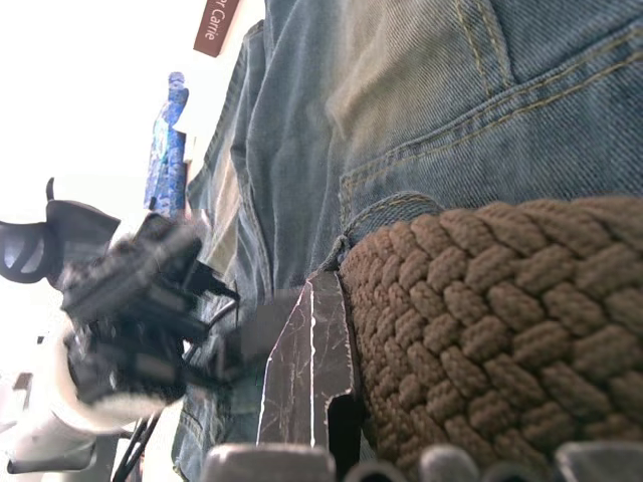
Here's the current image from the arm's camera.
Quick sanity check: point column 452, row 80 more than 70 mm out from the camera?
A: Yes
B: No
A
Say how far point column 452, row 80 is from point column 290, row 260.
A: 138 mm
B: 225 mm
A
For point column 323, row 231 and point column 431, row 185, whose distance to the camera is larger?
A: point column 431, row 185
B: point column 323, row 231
B
